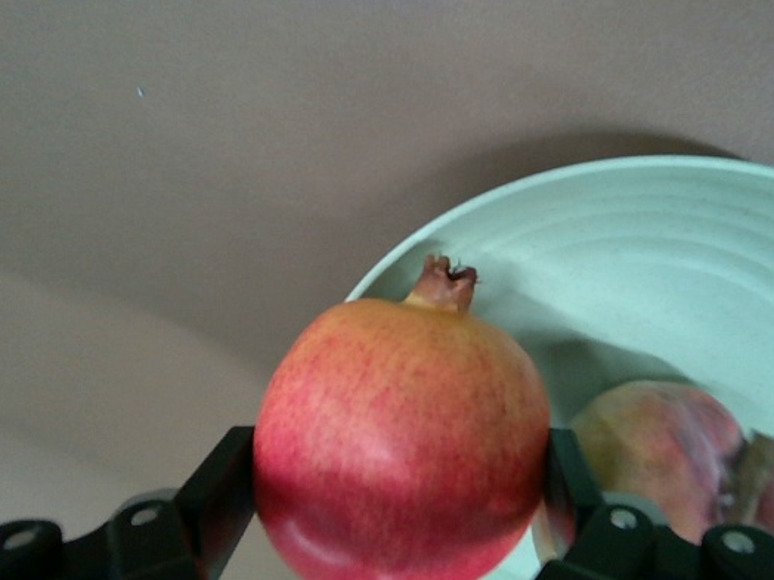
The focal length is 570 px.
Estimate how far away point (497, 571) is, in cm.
21.7
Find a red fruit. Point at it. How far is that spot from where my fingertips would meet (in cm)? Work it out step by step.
Where the fingertips would meet: at (406, 449), depth ≈ 16.4 cm
Red fruit: at (402, 437), depth ≈ 11.9 cm
Forward = object depth - fingertip depth = 11.9 - 16.4 = -4.5 cm
Right of the fingertips ≈ 0.2 cm
Down from the fingertips ≈ -1.9 cm
Total distance = √(forward² + right² + down²) = √((-4.5)² + 0.2² + (-1.9)²) = 4.9 cm
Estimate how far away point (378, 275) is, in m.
0.175
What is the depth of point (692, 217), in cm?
16.7
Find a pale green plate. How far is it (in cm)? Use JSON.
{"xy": [754, 282], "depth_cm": 17.3}
